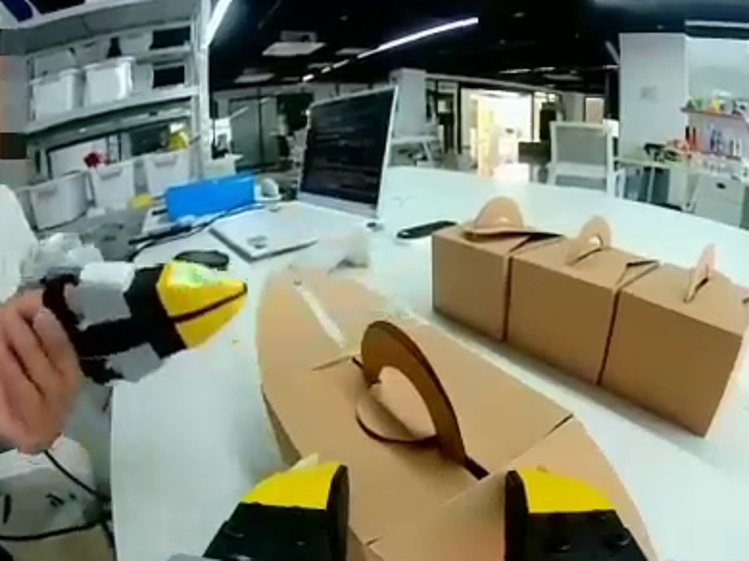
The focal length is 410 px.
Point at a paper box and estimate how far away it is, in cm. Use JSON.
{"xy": [475, 250], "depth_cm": 35.1}
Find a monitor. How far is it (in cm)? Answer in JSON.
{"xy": [350, 125], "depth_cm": 76.6}
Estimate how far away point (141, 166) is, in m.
1.679
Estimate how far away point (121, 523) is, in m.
0.155
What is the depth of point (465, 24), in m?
4.271
